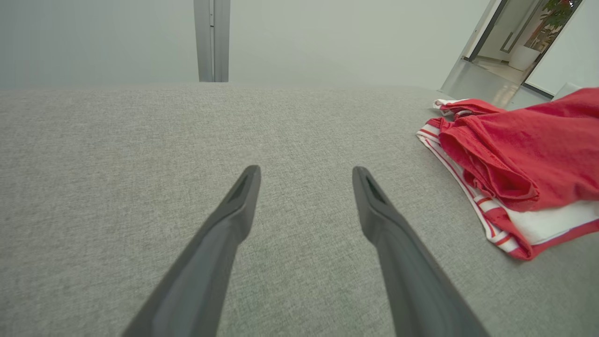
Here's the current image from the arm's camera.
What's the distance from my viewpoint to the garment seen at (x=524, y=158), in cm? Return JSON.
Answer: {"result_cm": 22.7}
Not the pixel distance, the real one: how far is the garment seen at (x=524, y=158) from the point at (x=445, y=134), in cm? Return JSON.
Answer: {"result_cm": 8.0}
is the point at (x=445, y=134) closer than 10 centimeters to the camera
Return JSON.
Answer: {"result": false}
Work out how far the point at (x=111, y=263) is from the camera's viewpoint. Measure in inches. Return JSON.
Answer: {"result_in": 4.6}
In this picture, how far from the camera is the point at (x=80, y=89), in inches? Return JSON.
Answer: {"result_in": 9.7}
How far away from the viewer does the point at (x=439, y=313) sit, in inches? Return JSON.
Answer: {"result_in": 2.0}
